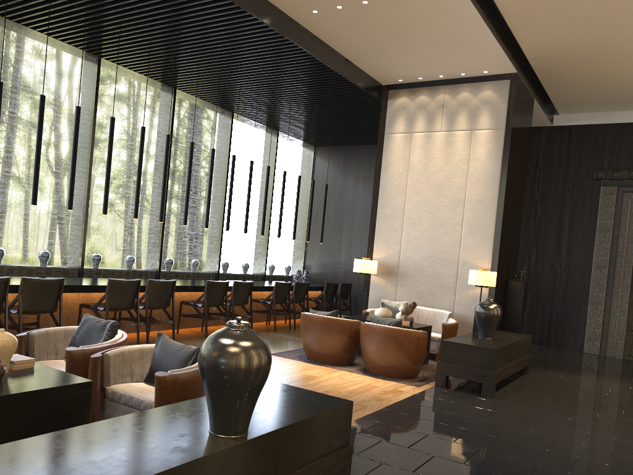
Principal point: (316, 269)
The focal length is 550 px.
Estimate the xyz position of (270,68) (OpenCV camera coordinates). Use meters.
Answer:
(-0.67, -2.94, 8.00)

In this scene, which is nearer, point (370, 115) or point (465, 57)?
point (465, 57)

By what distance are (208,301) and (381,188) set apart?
11.0 feet

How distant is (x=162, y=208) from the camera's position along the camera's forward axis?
7.87 m

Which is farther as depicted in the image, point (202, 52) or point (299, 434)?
point (202, 52)

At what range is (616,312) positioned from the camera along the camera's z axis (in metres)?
9.72

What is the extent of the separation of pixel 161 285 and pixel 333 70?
3.85m

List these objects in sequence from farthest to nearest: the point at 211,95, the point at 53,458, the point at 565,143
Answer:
the point at 565,143, the point at 211,95, the point at 53,458

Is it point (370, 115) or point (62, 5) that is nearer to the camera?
point (62, 5)

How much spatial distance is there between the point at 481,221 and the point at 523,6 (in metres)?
2.90

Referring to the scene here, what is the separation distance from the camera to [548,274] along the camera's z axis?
10.3m

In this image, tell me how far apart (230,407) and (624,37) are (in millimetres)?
7156

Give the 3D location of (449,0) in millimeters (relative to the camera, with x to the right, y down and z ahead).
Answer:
(1434, -2907, 5916)

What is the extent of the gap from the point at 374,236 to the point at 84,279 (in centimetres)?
443

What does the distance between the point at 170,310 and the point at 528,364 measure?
200 inches

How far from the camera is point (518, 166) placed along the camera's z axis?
8378 millimetres

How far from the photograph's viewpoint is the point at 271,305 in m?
9.73

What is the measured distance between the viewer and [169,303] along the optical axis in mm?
7161

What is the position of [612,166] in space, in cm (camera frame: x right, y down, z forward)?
(531, -185, 983)

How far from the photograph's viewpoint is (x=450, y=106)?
8.35 metres

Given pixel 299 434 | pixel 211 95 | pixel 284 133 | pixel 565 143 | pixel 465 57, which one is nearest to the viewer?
pixel 299 434

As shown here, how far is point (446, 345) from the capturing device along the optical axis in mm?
5951

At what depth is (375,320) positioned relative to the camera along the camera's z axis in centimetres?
625
